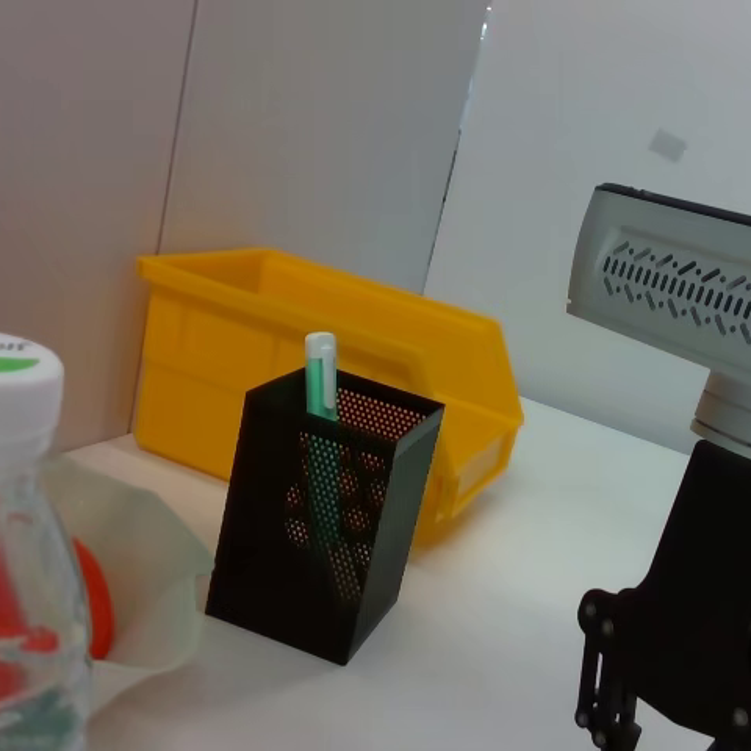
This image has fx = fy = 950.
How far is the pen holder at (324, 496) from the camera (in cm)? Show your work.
Actual size ≈ 13.1 cm
Edges: (287, 644), (351, 376)
Size in the image = sqrt((351 - 287)^2 + (644 - 376)^2) = 276 px
Distance from the camera = focal length * actual size / size in the image = 950 * 13.1 / 276 = 45.1 cm
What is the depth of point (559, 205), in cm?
92.2
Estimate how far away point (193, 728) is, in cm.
36.9
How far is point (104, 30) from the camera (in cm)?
49.4
